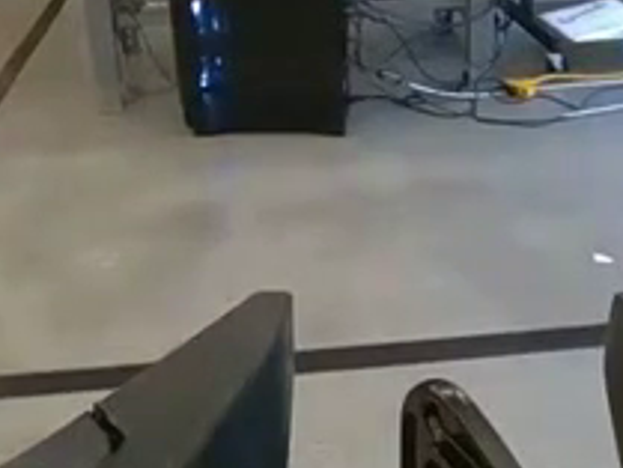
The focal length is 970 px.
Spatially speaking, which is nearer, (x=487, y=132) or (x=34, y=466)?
(x=34, y=466)

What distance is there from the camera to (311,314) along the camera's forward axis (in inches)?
76.60

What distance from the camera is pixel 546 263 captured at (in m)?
2.08

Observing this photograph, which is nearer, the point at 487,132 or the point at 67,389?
the point at 67,389

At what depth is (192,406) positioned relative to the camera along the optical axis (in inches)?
3.03

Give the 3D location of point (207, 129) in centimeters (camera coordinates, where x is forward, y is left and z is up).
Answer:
(276.0, 29.3, 30.0)

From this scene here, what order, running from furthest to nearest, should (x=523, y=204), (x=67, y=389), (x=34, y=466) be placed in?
(x=523, y=204) → (x=67, y=389) → (x=34, y=466)

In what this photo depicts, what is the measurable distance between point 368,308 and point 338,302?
6.3 cm

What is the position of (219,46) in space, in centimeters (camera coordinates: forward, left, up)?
(262.9, 24.9, 51.5)

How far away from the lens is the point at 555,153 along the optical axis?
255.9cm

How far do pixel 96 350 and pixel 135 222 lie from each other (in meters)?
0.53

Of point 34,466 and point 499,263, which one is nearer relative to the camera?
point 34,466

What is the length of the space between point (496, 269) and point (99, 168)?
3.691 ft

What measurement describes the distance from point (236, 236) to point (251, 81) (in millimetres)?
608

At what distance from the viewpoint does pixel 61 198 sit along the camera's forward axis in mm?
2440

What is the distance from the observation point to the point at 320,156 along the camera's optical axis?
262.1 cm

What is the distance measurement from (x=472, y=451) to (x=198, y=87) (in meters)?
2.45

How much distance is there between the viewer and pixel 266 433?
0.09m

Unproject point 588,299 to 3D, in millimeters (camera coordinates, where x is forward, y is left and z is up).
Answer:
(1941, -565, -132)

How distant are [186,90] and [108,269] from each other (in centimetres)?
75.4

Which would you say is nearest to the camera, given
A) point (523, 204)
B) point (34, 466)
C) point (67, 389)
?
point (34, 466)

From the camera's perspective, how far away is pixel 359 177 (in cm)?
247.9

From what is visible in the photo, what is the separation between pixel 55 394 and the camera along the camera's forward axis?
174.9 centimetres
